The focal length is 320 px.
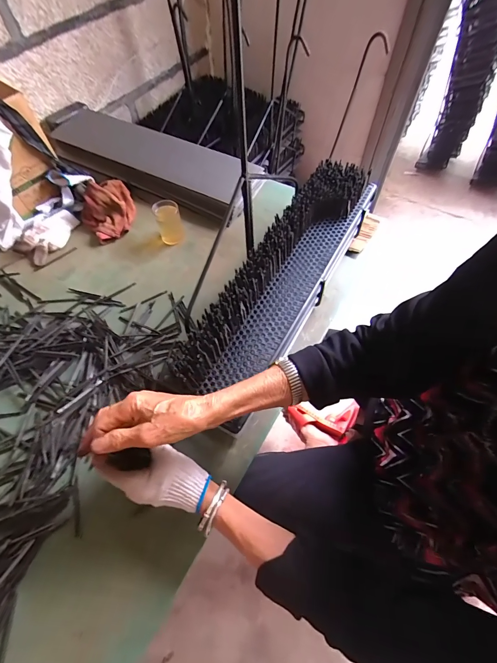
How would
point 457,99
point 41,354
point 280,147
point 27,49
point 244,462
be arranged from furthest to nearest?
point 457,99
point 280,147
point 27,49
point 41,354
point 244,462

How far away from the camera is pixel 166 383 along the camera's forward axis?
1.646ft

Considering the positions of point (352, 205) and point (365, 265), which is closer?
point (352, 205)

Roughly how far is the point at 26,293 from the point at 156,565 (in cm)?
60.0

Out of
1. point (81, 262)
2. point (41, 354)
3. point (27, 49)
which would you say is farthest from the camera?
point (27, 49)

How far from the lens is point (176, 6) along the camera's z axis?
1.046 m

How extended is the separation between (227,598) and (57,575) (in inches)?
26.57

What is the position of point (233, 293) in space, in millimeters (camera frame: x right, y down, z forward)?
(-25, -61, 510)

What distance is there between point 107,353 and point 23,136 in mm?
525

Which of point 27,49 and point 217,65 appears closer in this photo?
point 27,49

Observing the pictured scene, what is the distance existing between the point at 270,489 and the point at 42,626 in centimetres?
35.0

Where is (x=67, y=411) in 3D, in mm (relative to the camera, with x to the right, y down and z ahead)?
(-299, 132, 521)

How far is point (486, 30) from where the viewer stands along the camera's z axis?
119.7cm

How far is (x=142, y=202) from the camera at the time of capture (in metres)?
0.856

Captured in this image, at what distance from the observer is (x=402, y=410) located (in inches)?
18.23

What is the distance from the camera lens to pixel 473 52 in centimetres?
127.9

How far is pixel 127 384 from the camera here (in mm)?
567

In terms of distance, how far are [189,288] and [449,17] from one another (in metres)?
1.660

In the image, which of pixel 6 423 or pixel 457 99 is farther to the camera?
pixel 457 99

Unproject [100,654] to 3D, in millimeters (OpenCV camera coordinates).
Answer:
(-186, 406, 398)

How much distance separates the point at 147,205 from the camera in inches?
33.04

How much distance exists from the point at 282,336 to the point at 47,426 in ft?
1.364

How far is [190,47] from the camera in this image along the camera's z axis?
140.5cm
